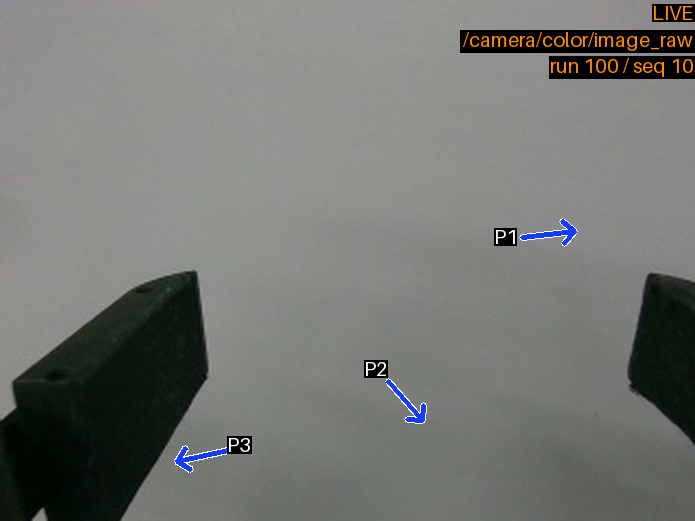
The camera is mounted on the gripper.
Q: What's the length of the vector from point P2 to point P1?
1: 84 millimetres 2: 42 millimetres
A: 1
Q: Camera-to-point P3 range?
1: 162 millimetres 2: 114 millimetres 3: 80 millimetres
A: 2
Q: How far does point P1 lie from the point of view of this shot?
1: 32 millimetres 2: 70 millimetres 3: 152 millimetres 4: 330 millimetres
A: 3
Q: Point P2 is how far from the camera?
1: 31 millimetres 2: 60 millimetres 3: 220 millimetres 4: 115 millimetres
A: 4
